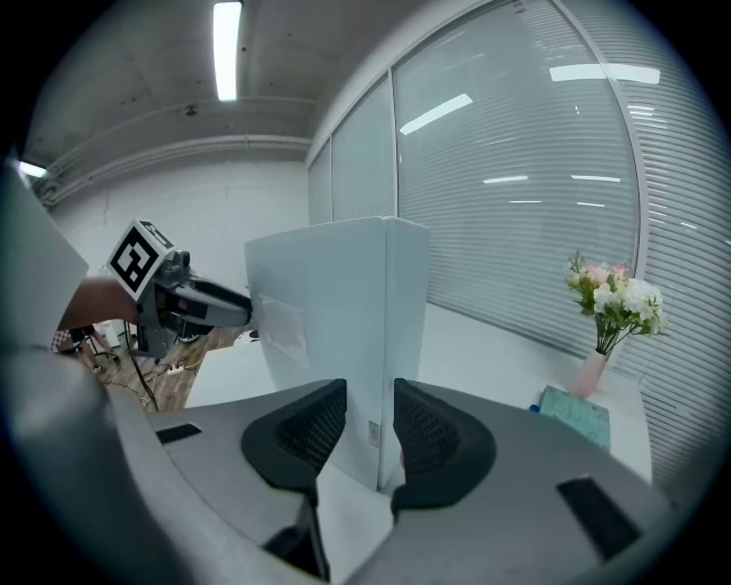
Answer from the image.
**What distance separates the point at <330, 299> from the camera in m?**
Close to 0.114 metres.

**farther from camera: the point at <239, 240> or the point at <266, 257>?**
That would be the point at <239, 240>.

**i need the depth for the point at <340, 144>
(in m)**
Depth: 1.455 metres.

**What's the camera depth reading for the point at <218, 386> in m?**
Approximately 0.335 metres.

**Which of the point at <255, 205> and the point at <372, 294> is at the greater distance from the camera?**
the point at <255, 205>

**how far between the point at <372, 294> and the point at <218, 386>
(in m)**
0.513 metres

